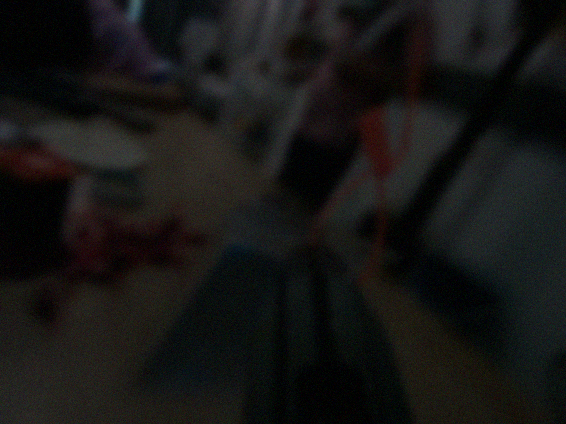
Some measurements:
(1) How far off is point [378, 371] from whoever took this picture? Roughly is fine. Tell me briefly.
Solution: Roughly 67mm from the viewpoint.
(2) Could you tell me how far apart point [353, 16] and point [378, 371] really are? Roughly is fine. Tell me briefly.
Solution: Somewhere around 1269mm.
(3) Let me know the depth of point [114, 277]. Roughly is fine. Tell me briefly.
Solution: Maybe 370mm.
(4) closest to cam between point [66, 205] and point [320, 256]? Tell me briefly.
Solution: Point [320, 256] is nearer.
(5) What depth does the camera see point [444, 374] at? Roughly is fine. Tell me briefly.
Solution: Point [444, 374] sits about 448mm away.
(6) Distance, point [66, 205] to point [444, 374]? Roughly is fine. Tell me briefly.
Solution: Somewhere around 486mm.
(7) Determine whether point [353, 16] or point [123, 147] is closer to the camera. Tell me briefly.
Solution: Should be point [123, 147].
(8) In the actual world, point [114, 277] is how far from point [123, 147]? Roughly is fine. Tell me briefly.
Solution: About 372mm apart.
